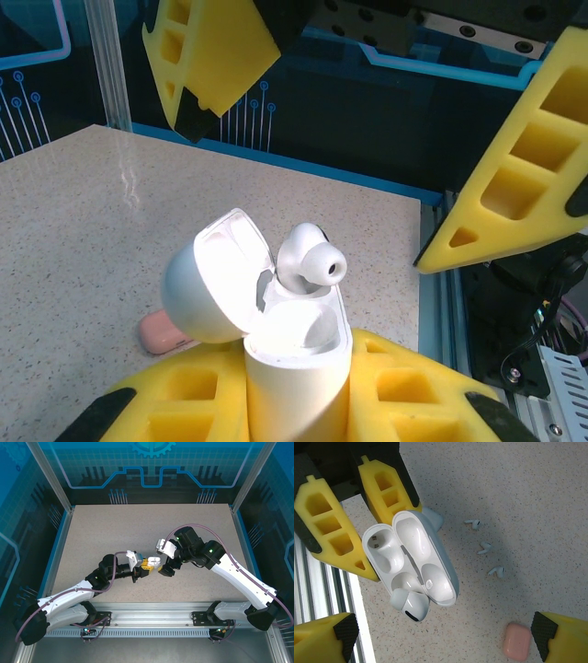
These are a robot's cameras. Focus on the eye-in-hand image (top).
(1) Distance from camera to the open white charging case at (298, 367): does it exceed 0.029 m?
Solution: yes
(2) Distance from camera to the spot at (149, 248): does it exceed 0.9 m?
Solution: no
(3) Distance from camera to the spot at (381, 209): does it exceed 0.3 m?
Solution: yes
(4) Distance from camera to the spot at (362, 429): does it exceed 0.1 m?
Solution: no
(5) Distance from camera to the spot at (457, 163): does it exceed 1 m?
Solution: no
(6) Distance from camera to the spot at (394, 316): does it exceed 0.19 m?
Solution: yes
